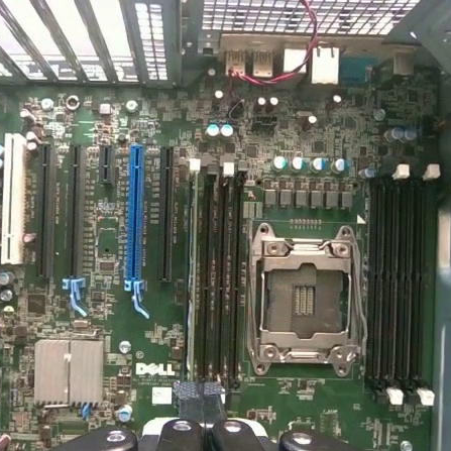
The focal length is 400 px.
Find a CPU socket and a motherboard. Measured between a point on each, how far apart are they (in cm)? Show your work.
CPU socket: at (304, 285), depth: about 27.1 cm
Motherboard: at (218, 231), depth: about 27.2 cm
Offset across the image: about 6.9 cm
Depth offset = 27.2 - 27.1 = 0.1 cm
Distance = sqrt(offset across the image^2 + depth offset^2) = sqrt(6.9^2 + 0.1^2) = 6.9 cm
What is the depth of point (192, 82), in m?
0.275
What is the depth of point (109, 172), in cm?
26.5
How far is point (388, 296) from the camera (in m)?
0.271
